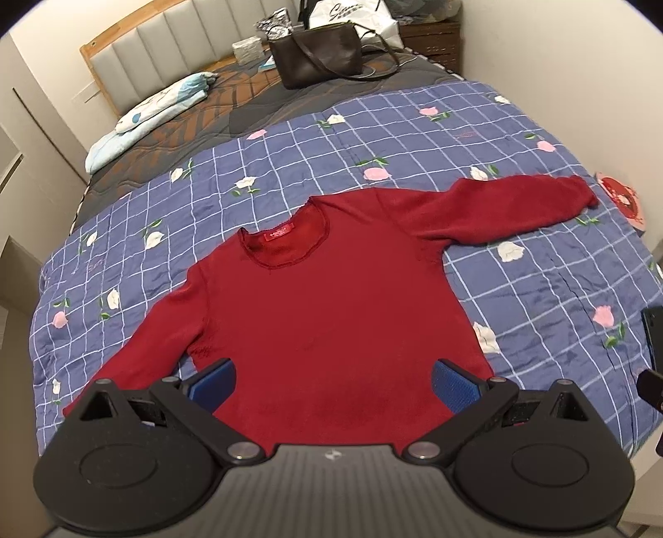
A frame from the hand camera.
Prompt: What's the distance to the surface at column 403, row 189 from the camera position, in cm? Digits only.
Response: 54.4

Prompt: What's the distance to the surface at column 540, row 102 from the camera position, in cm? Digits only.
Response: 115.6

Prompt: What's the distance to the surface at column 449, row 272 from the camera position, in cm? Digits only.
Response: 46.1

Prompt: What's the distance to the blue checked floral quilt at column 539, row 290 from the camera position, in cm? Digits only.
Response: 41.1

